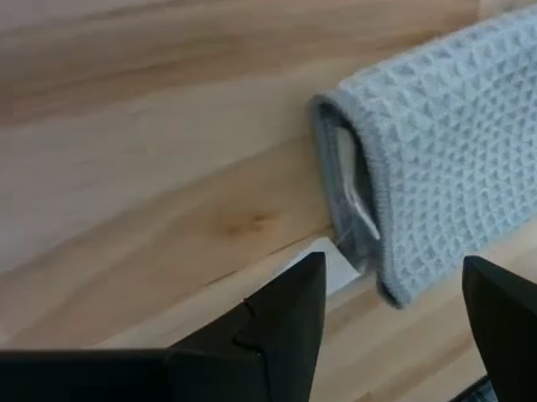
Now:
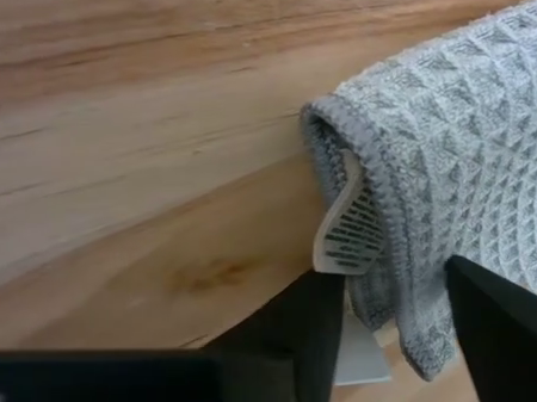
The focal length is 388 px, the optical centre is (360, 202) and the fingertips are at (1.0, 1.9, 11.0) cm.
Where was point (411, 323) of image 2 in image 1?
[389, 265]
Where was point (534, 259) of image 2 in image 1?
[476, 217]
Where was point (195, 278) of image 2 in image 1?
[229, 225]
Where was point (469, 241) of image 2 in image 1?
[431, 201]
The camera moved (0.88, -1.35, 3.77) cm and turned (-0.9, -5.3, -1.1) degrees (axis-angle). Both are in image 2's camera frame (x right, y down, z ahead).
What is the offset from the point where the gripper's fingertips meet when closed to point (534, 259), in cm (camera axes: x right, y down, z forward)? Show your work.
Match in image 1: (476, 217)
Lens distortion: small
Without the rotation = (476, 217) rotated by (0.9, 5.3, 1.1) degrees = (516, 214)
Shift in y = 214 - 259 = -45 px
Pixels from centre = 214 - 202 = 12 px
Depth = (focal length * move down - pixels from centre * move ahead) / shift = (388 * (-1.35) - 12 * 3.77) / (-45) = (-523.8 - 45.24) / (-45) = -569.04 / (-45) = 12.6 cm
Right of the camera = (x - centre x) * depth / focal length = (534 - 360) * 12.6 / 388 = 5.7 cm
Down from the camera = (y - centre y) * depth / focal length = (259 - 202) * 12.6 / 388 = 1.9 cm
From the fingertips = (right, down, depth) - fingertips = (5.7, 1.9, 12.6) - (1.0, 1.9, 11.0) = (4.7, 0.0, 1.6) cm
Would closing now pinch that exact spot? no
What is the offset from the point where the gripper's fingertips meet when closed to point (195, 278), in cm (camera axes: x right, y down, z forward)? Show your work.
Match in image 1: (229, 225)
Lens distortion: small
Without the rotation = (229, 225) rotated by (0.9, 5.3, 1.1) degrees = (268, 216)
Shift in x = 268 - 195 = 73 px
Pixels from centre = 268 - 360 = -92 px
Depth = (focal length * move right - pixels from centre * move ahead) / shift = (388 * 0.88 - (-92) * 3.77) / 73 = (341.44 - (-346.84)) / 73 = 688.28 / 73 = 9.4 cm
Right of the camera = (x - centre x) * depth / focal length = (195 - 360) * 9.4 / 388 = -4.0 cm
Down from the camera = (y - centre y) * depth / focal length = (278 - 202) * 9.4 / 388 = 1.8 cm
From the fingertips = (right, down, depth) - fingertips = (-4.0, 1.8, 9.4) - (1.0, 1.9, 11.0) = (-5.0, -0.1, -1.6) cm
Would closing now pinch that exact spot? no
